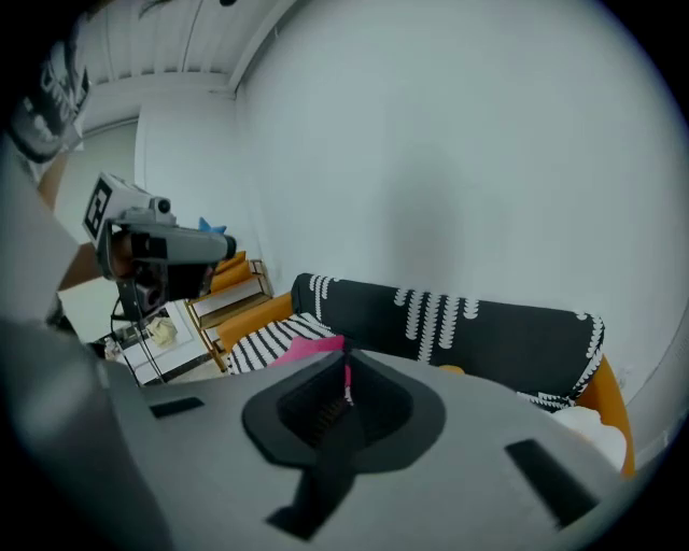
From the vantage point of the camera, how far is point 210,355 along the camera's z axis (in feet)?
3.948

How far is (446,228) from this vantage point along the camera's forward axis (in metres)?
0.488

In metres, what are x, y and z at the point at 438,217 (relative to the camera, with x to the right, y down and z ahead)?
(0.314, -0.180, 0.493)

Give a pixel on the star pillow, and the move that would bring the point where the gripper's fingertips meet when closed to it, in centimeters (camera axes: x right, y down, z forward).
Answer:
[312, 347], offset (-13.1, 26.5, 52.7)

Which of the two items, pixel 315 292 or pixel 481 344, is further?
pixel 315 292

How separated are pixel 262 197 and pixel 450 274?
57.86 inches

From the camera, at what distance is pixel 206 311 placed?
3.808 ft

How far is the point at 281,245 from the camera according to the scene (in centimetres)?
127.0

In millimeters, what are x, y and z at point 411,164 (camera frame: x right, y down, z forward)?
(230, -375, 486)

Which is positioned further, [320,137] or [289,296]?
[289,296]

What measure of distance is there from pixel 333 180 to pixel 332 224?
22.2 centimetres

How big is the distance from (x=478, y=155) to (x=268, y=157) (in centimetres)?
133.5

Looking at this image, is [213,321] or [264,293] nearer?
[213,321]

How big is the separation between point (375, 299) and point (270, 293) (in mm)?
1094

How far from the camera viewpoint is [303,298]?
1.103 meters

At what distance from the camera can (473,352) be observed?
43.4 centimetres

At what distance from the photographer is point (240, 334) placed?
86.6 cm

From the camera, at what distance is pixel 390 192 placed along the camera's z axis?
576 millimetres
